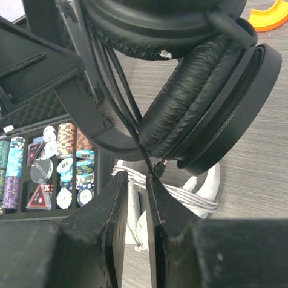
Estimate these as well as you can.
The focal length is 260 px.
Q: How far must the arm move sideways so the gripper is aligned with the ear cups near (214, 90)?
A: right 2.8 cm
